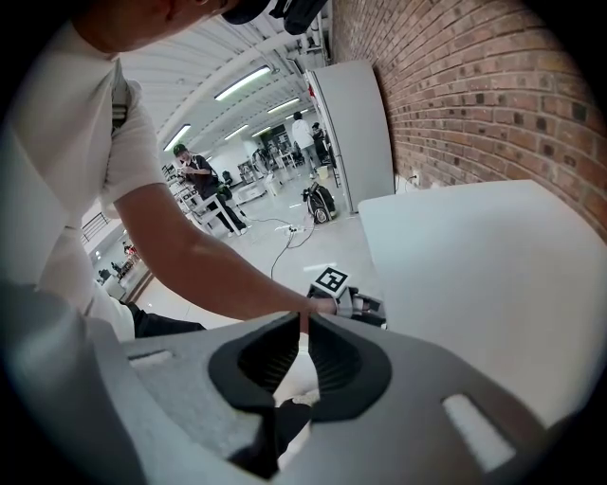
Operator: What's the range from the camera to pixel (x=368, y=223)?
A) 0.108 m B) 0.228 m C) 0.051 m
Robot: B)
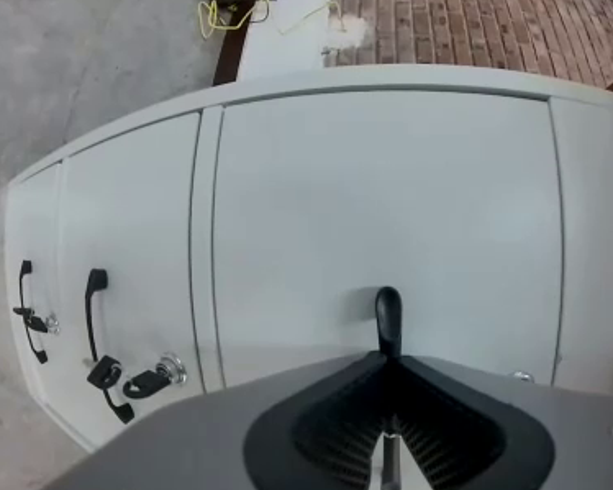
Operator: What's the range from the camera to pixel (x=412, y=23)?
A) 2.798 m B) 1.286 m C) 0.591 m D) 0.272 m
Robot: C)
